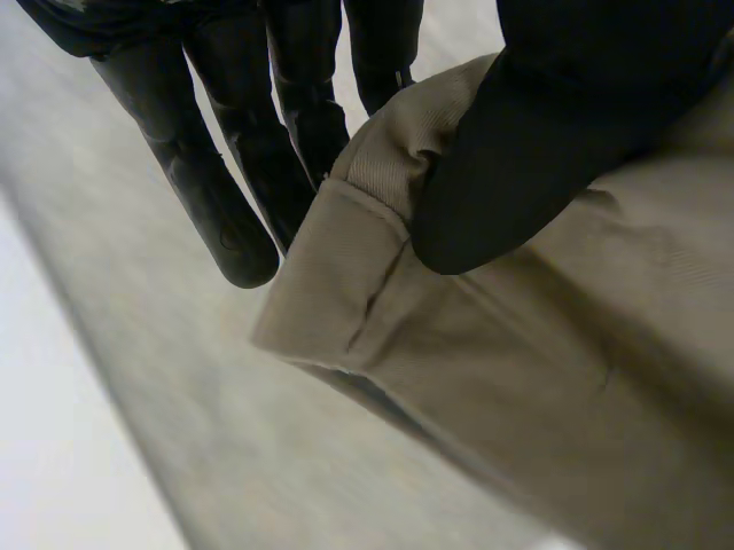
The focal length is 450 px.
the depth at pixel [16, 201], in m? approximately 0.603 m
the depth at pixel [148, 232], in m? approximately 0.587 m
the depth at pixel [53, 144], in m? approximately 0.609 m
the depth at pixel [337, 534], in m? approximately 0.528 m
the depth at pixel [251, 304], in m? approximately 0.568 m
the depth at pixel [65, 283], in m? approximately 0.585 m
Camera-to-pixel [182, 401] range, in m? approximately 0.557 m
